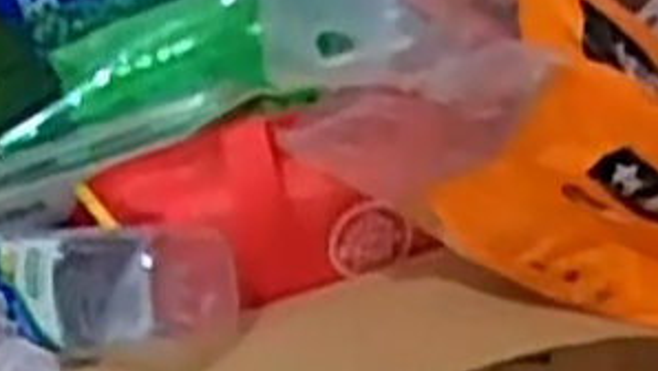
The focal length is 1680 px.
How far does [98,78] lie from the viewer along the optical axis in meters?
1.080

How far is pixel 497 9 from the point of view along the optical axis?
100.9 centimetres

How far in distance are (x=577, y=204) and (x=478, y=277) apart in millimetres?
94

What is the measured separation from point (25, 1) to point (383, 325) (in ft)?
1.103

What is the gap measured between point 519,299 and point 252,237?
165mm

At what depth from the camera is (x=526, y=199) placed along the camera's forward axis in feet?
2.717

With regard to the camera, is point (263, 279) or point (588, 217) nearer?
point (588, 217)

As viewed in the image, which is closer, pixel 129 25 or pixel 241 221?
pixel 241 221

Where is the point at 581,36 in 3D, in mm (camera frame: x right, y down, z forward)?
(136, -81, 907)

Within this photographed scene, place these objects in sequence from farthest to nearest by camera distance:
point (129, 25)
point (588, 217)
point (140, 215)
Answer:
1. point (129, 25)
2. point (140, 215)
3. point (588, 217)

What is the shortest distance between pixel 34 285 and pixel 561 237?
28.2cm

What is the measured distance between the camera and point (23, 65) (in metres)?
1.094

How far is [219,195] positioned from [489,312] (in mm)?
160

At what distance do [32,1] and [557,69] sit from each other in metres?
0.436

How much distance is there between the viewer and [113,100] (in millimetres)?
1089

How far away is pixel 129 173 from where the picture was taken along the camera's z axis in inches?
37.35

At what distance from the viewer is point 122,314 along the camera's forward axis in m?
0.900

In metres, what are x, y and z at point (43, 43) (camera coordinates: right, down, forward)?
(-0.179, -0.089, 1.092)

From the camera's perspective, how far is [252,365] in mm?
882

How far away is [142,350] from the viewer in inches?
35.02

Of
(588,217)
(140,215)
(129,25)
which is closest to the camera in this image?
(588,217)

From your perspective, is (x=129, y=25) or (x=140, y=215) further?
(x=129, y=25)

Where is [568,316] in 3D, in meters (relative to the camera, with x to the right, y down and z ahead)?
(0.124, 0.068, 0.867)
